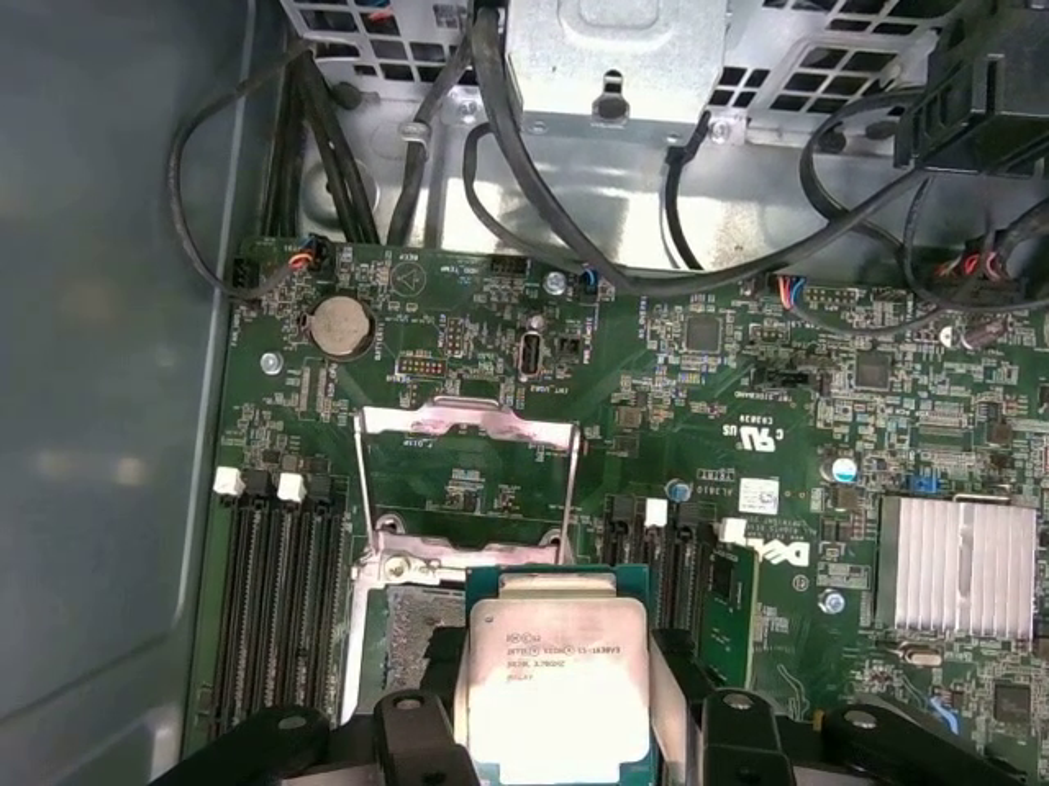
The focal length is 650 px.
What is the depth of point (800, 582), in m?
0.215
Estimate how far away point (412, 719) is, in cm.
10.3
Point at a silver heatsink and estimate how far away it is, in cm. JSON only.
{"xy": [956, 565], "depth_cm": 20.5}
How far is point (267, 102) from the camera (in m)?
0.235
